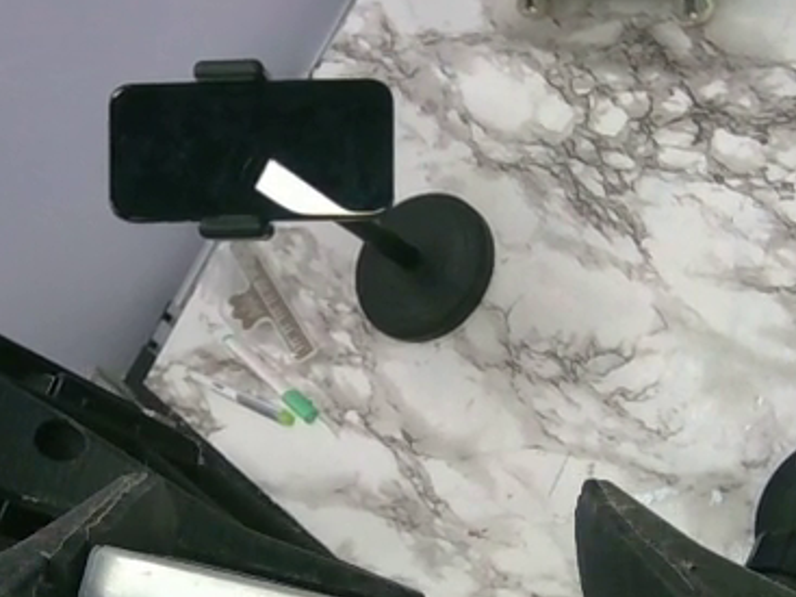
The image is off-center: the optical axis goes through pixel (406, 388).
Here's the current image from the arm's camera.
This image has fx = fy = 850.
Suppose the camera sits at the origin with axes x right, y down, z forward. Where, in inches, is the black phone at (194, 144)?
-4.2, -4.9, 16.9
